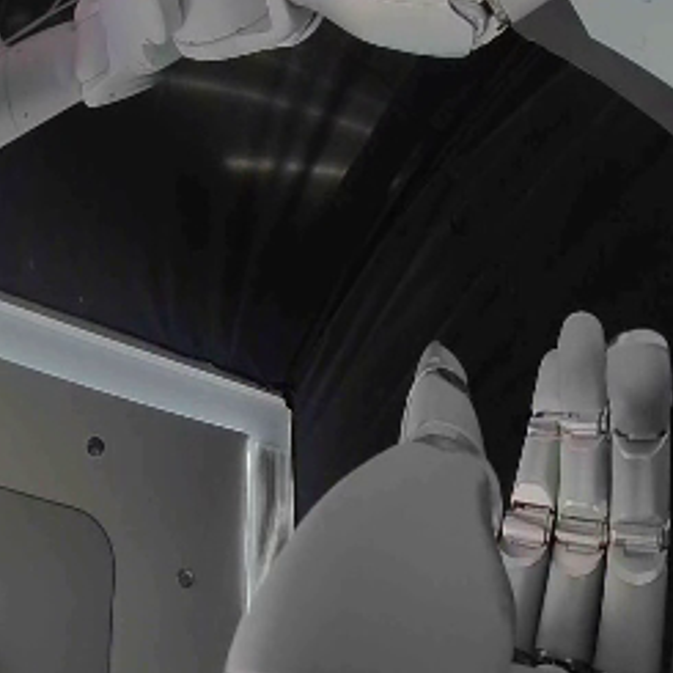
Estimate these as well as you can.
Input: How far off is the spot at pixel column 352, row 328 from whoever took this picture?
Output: ~1.320 m
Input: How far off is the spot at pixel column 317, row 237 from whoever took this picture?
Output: ~1.343 m
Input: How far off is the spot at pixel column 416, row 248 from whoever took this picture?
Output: ~1.036 m
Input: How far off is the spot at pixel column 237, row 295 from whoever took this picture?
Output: ~1.513 m
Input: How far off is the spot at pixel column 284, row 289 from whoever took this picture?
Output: ~1.496 m
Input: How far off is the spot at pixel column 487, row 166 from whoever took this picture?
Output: ~0.799 m
